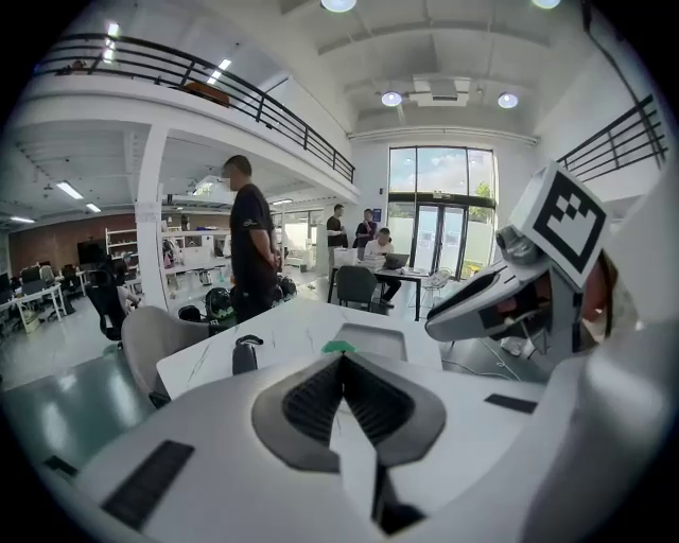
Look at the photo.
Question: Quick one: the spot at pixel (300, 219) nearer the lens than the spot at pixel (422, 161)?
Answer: No.

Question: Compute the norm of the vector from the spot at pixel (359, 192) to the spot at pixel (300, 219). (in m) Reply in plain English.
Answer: Roughly 2.76 m in a straight line.

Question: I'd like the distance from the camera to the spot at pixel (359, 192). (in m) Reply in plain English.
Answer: I'd estimate 5.13 m.

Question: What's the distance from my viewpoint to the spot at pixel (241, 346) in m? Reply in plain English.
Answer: Around 0.35 m.

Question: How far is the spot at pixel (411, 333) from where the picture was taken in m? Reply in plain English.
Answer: 0.55 m, roughly.

